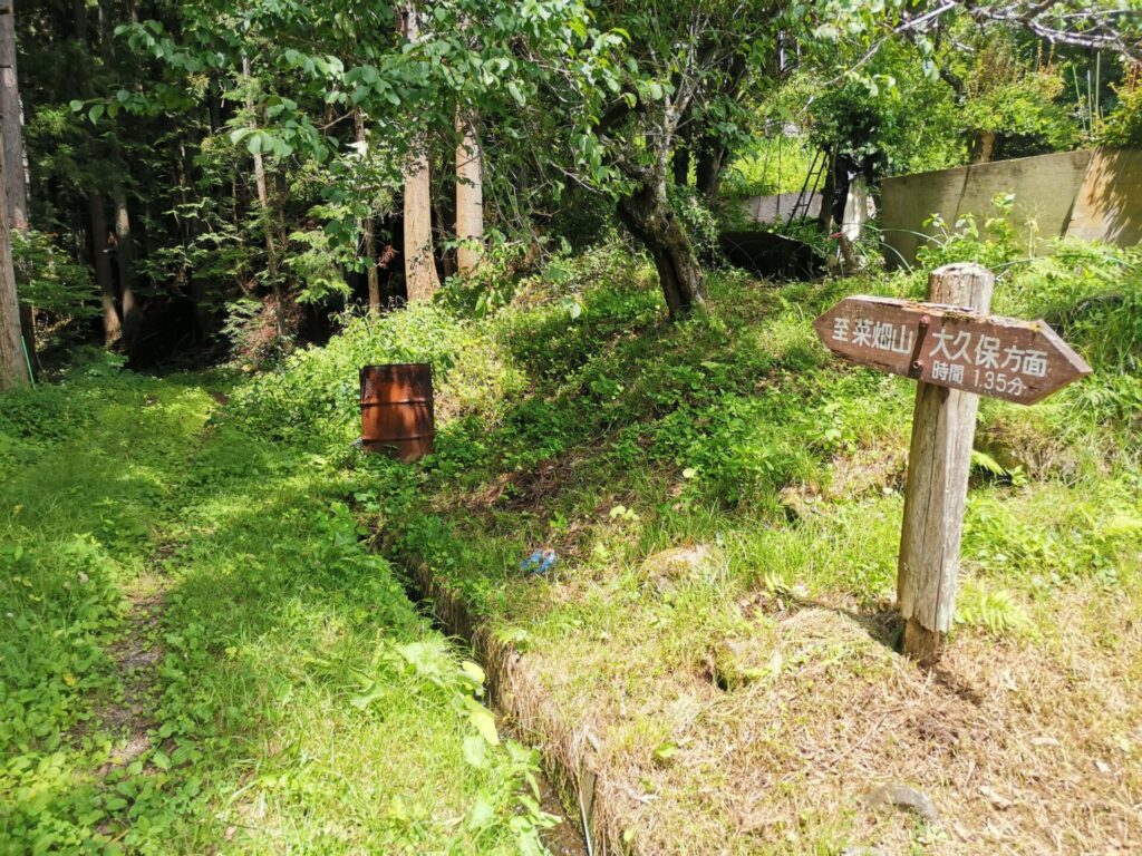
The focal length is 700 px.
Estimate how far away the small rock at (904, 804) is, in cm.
254.1
